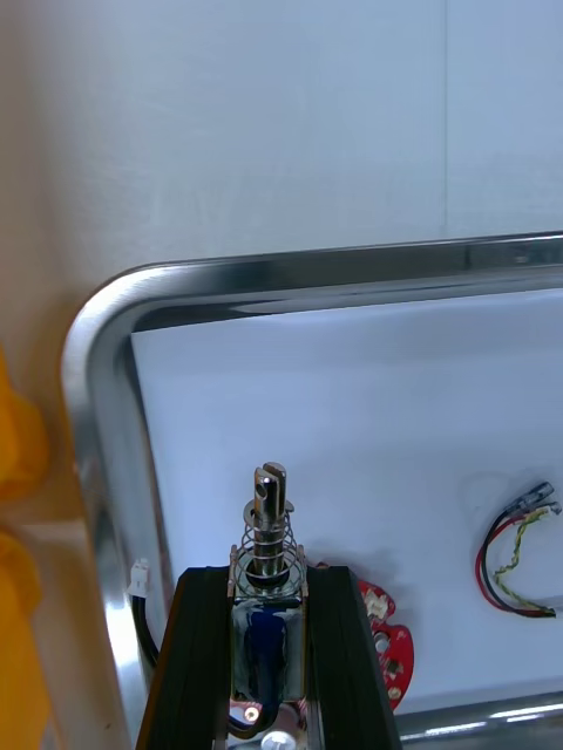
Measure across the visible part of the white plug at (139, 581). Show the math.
Actual size ≈ 1.4 cm
Edges: (137, 596), (142, 559)
Apparent size = √((142 - 137)² + (596 - 559)²) = 37 px
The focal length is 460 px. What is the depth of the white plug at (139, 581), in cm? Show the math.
Depth = focal length × actual size / apparent size = 460 × 1.4 / 37 = 17.4 cm
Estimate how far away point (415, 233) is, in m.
0.18
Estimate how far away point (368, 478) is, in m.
0.20
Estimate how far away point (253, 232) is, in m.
0.18
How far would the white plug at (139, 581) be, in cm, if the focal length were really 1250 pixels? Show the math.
Depth = focal length × actual size / apparent size = 1250 × 1.4 / 37 = 47.3 cm
